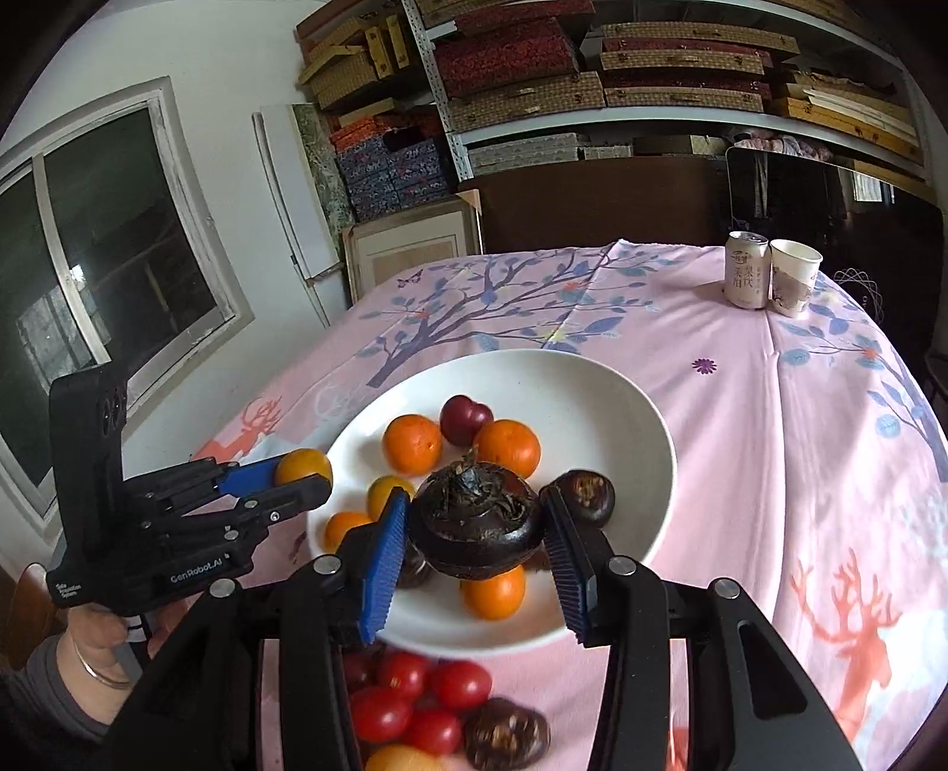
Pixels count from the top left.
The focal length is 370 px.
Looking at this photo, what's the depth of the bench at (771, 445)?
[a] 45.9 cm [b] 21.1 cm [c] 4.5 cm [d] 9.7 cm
b
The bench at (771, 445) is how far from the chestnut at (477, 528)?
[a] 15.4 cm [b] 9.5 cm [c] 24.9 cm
c
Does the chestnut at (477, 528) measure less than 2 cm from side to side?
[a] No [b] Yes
a
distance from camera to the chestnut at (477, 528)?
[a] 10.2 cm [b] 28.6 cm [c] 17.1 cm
a
